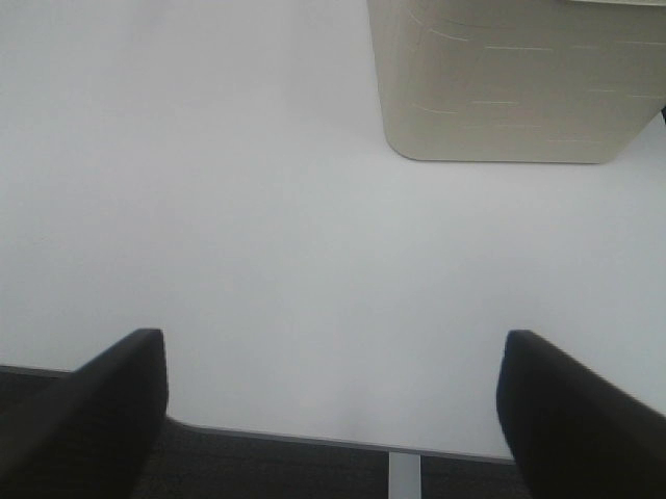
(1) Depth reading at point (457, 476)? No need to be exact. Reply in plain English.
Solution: 33 centimetres from the camera.
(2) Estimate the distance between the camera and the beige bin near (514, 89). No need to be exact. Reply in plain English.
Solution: Approximately 38 centimetres.
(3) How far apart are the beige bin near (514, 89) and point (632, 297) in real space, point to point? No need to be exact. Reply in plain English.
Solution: 18 centimetres
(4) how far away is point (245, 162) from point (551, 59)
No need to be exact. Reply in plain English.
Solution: The distance is about 25 centimetres.
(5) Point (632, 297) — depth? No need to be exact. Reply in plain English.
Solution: The depth is 40 centimetres.
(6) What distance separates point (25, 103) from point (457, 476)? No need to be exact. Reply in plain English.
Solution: I'd say 46 centimetres.
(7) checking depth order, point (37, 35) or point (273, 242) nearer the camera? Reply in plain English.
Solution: Point (273, 242) sits closer.
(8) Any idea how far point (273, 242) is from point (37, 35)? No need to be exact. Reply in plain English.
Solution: Around 33 centimetres, point to point.
